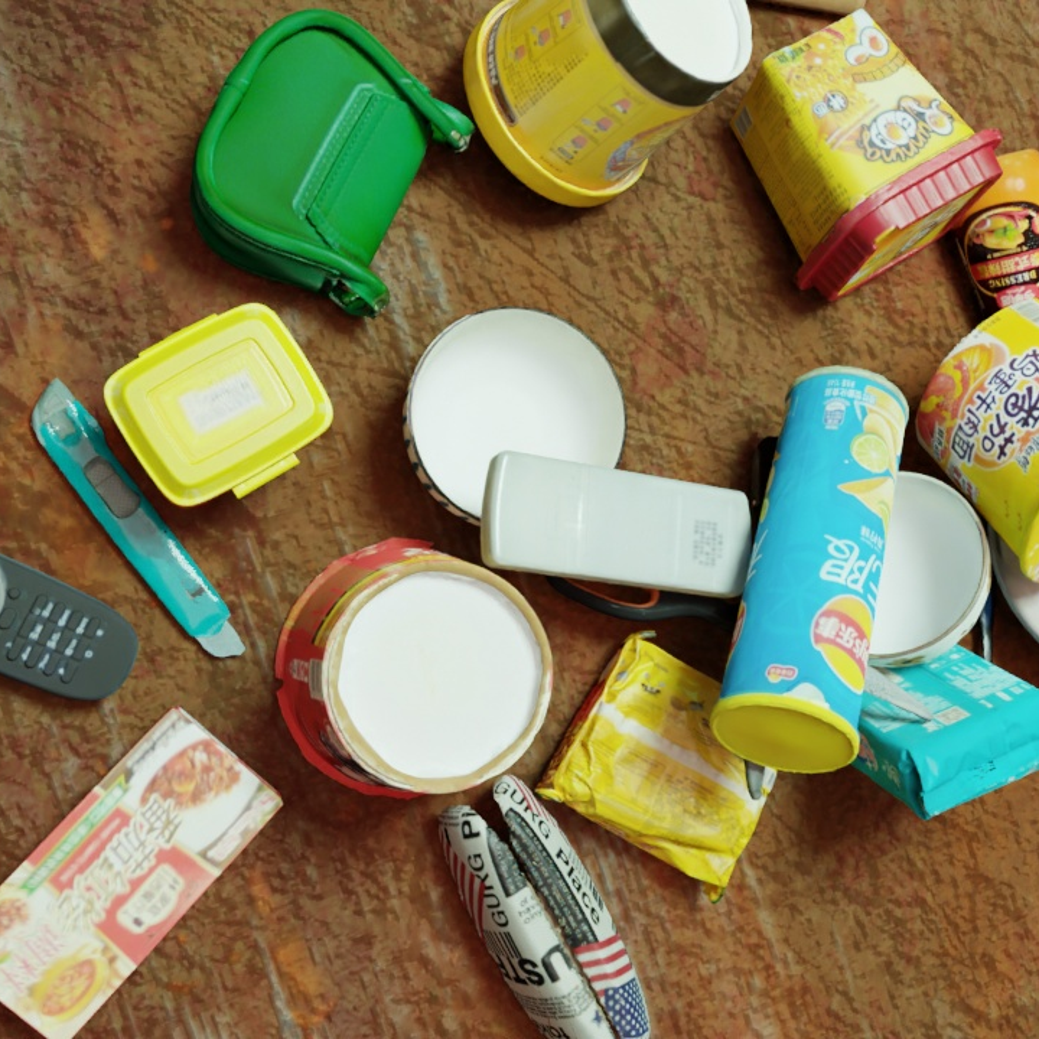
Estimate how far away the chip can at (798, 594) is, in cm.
68.2
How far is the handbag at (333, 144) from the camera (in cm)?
68.4
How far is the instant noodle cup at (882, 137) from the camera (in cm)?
76.2
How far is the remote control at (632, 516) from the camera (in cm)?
67.5
